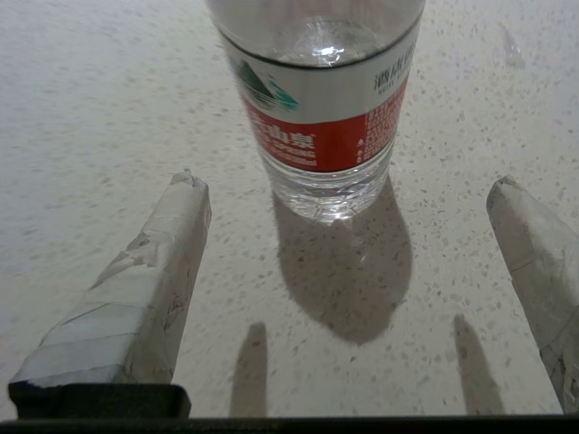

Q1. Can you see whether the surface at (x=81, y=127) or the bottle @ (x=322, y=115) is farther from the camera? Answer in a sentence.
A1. For the surface at (x=81, y=127) versus the bottle @ (x=322, y=115), the deeper object is the surface at (x=81, y=127).

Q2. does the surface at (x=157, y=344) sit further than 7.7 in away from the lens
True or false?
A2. false

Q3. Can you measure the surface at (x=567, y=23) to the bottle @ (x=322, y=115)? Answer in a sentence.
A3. A straight line from the surface at (x=567, y=23) to the bottle @ (x=322, y=115) would be 8.9 in long.

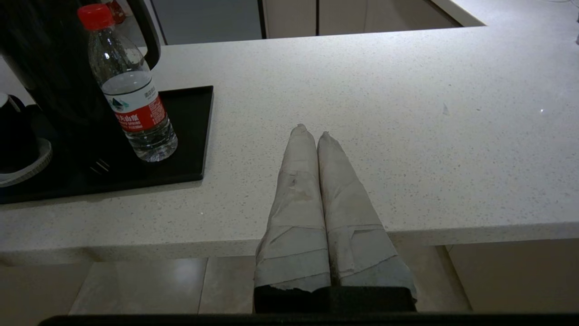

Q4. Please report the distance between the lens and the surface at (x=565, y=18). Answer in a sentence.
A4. From the lens, the surface at (x=565, y=18) is about 30.9 in away.

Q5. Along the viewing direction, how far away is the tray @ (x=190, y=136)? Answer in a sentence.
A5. In this image, the depth of the tray @ (x=190, y=136) is roughly 19.2 in.

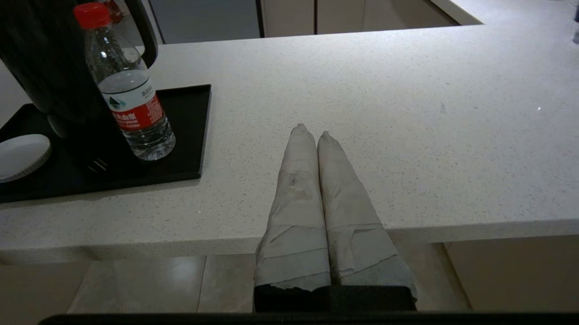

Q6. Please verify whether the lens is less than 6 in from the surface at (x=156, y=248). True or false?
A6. false

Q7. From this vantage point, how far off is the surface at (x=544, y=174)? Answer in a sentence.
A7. The camera sees the surface at (x=544, y=174) at a depth of 15.6 in.

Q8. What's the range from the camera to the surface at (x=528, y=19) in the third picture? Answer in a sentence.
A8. The range from the camera to the surface at (x=528, y=19) in the third picture is 30.8 in.

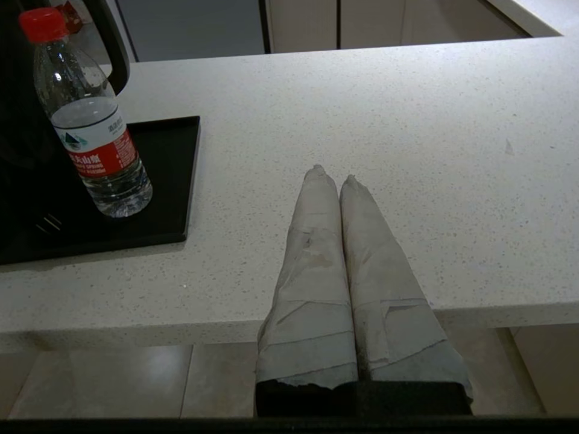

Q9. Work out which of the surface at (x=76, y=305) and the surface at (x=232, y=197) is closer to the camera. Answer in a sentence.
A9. Of the surface at (x=76, y=305) and the surface at (x=232, y=197), the lower depth value goes to the surface at (x=76, y=305).

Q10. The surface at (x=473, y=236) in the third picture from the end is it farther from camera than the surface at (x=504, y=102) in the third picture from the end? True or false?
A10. false

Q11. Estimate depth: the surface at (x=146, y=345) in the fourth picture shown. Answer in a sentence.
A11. The surface at (x=146, y=345) in the fourth picture shown sits 14.4 in from the camera.

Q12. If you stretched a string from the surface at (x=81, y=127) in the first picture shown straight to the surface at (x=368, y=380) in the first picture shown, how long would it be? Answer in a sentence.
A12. A string stretched from the surface at (x=81, y=127) in the first picture shown to the surface at (x=368, y=380) in the first picture shown would measure 8.8 in.

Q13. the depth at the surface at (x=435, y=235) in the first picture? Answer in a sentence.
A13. The surface at (x=435, y=235) in the first picture has a depth from the camera of 7.9 in.

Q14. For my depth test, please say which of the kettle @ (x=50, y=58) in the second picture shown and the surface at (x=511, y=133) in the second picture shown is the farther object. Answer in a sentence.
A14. Of the kettle @ (x=50, y=58) in the second picture shown and the surface at (x=511, y=133) in the second picture shown, the one farther from the camera is the surface at (x=511, y=133) in the second picture shown.

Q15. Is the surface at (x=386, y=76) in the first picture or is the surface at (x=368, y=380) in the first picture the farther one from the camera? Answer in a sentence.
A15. Ranking the surface at (x=386, y=76) in the first picture and the surface at (x=368, y=380) in the first picture by depth, the farther comes out as the surface at (x=368, y=380) in the first picture.

